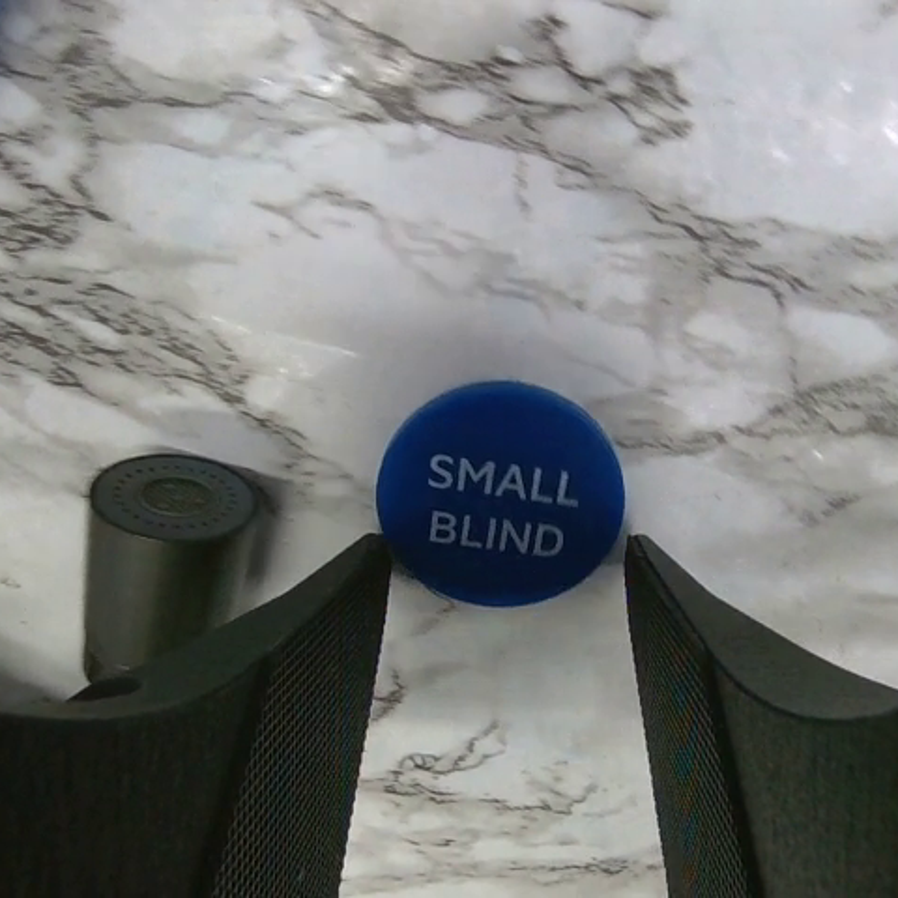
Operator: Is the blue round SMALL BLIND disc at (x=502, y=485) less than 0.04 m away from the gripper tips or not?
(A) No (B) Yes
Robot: (B) Yes
